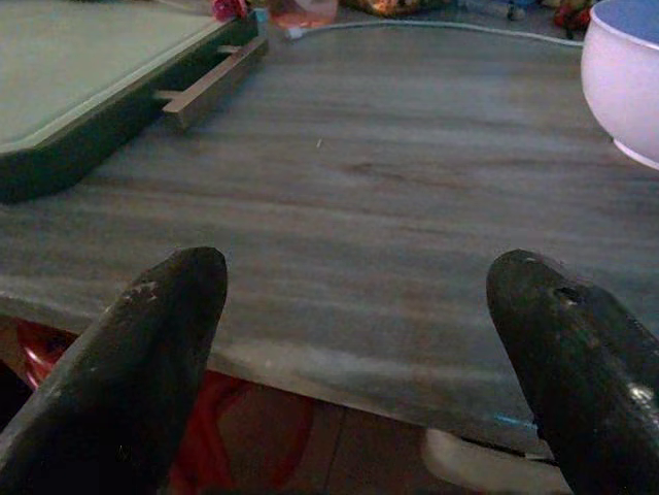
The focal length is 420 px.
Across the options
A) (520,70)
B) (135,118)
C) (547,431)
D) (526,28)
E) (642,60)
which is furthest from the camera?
(526,28)

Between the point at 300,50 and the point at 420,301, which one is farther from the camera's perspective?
the point at 300,50

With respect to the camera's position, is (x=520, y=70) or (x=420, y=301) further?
(x=520, y=70)

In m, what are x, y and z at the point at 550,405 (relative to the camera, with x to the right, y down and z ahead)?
(0.038, 0.028, 0.073)

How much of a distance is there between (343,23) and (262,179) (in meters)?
0.276

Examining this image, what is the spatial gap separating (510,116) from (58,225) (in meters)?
0.254

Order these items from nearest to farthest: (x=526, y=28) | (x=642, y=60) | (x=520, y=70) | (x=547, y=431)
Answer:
(x=547, y=431) < (x=642, y=60) < (x=520, y=70) < (x=526, y=28)

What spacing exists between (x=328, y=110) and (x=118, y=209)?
0.453ft

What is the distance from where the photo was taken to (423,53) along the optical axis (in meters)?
0.348

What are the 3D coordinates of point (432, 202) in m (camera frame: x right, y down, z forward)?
(0.047, -0.021, 0.194)

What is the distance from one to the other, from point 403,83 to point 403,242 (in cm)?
17.2

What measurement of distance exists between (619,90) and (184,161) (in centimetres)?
21.4

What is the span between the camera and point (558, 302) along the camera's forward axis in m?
0.072

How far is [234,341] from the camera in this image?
0.456 feet

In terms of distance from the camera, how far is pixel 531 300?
0.261ft

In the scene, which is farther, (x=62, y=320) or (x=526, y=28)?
(x=526, y=28)

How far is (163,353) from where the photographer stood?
0.215 ft

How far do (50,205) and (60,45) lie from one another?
0.167m

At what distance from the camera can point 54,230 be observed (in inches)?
7.01

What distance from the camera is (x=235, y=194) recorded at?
0.197m

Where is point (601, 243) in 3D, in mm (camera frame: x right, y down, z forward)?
(113, -2, 174)

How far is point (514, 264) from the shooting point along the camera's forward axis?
0.093 meters

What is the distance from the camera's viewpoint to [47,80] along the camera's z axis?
24.3cm
